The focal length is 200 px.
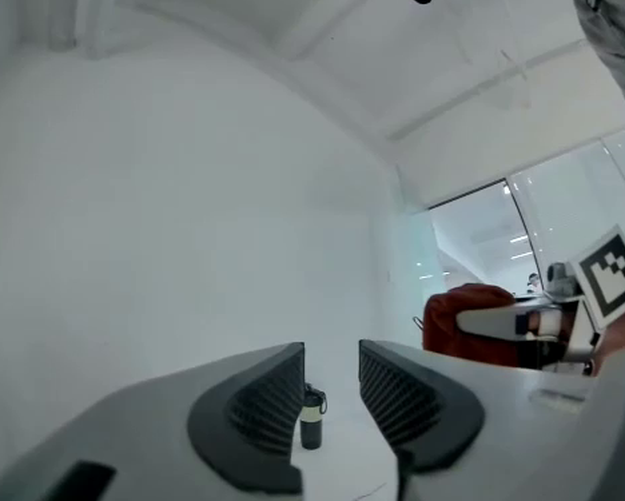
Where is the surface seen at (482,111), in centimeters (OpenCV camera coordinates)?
(196.5, -163.8, 159.6)

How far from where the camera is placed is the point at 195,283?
0.568m

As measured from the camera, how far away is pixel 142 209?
0.506m

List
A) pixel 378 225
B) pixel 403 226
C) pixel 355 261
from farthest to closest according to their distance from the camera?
1. pixel 403 226
2. pixel 378 225
3. pixel 355 261

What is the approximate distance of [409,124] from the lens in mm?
2223

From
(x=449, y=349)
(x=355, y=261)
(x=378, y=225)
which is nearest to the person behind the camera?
(x=449, y=349)

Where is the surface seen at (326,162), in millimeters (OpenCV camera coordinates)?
(80, -528, 1139)

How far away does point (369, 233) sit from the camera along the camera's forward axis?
48.66 inches

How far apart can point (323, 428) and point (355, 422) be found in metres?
0.212

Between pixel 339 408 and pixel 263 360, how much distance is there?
94.2cm

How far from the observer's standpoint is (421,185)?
89.52 inches

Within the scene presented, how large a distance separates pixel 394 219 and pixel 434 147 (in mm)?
1477

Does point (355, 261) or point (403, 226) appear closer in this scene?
point (355, 261)

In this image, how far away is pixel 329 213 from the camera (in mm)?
1034

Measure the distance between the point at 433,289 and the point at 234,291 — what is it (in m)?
1.815

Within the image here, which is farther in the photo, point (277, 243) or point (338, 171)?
point (338, 171)

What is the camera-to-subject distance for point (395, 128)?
91.29 inches

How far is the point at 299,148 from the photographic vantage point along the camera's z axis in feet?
3.340

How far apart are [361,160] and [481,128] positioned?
1.730 meters

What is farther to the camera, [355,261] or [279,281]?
[355,261]

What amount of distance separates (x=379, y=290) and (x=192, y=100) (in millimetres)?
1353

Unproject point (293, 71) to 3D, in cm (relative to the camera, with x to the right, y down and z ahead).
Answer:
(-17.5, -142.2, 128.3)

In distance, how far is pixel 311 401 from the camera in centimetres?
54.7
